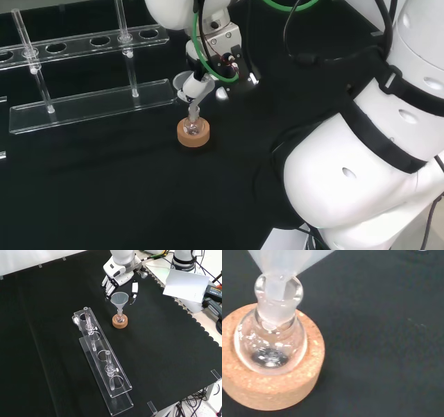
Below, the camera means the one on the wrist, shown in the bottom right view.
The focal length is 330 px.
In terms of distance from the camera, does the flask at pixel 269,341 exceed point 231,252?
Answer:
no
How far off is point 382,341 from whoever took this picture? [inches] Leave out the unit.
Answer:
11.5
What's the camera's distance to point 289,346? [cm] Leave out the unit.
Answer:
22.2
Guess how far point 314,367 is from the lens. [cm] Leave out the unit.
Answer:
22.8
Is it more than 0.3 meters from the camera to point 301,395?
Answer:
no
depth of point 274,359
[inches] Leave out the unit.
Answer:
8.6
